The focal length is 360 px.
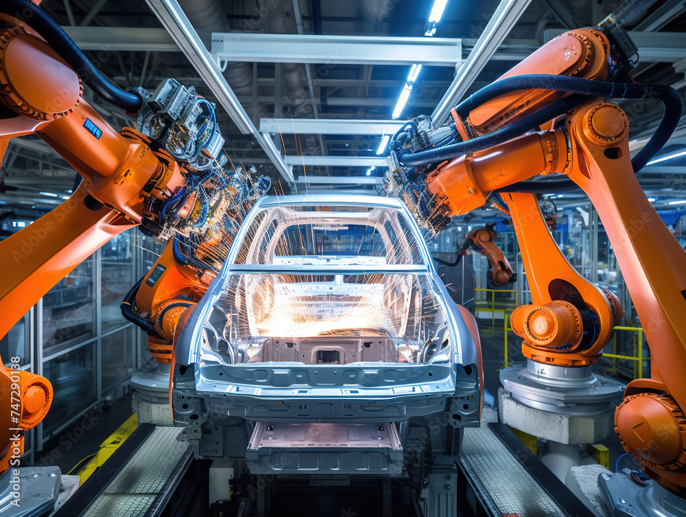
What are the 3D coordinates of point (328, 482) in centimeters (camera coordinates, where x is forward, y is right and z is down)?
(270, -11, 168)

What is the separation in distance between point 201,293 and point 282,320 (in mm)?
961

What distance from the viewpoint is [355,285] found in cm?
371

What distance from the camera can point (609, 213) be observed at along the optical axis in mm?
2207

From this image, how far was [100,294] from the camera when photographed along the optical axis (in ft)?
17.1

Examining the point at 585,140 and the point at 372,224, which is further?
the point at 372,224

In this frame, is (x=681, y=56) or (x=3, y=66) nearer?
(x=3, y=66)

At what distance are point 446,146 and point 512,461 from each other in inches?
99.1

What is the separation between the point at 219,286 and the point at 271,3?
8.64ft

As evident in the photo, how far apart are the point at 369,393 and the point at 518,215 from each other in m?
2.43

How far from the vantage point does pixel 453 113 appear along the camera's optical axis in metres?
2.82

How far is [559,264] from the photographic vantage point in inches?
124

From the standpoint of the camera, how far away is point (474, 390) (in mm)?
1858

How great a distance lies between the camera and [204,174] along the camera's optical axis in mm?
3189

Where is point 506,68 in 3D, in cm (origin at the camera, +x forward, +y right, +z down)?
(495, 226, -262)

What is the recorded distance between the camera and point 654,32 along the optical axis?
9.60 feet

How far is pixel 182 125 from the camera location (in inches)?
101

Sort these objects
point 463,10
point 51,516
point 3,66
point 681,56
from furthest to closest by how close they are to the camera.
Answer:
point 463,10 → point 681,56 → point 51,516 → point 3,66

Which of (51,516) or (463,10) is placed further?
(463,10)

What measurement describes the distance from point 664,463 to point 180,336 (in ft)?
8.60

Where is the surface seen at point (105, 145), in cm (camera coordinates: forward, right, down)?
(211, -140, -66)

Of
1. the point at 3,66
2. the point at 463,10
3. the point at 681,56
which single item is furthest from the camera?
the point at 463,10

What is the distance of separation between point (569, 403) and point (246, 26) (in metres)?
5.26
